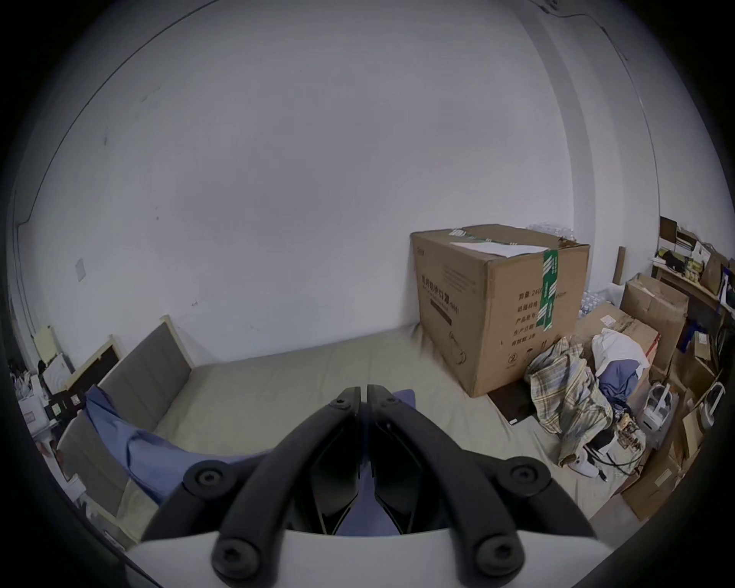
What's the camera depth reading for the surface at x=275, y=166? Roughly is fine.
Around 82 cm.
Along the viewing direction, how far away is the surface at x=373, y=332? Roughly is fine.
Around 120 cm.
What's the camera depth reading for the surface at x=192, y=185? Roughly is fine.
Around 75 cm.
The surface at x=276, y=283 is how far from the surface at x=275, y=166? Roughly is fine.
Around 57 cm.
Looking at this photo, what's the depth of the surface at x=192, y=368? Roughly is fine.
Around 105 cm.
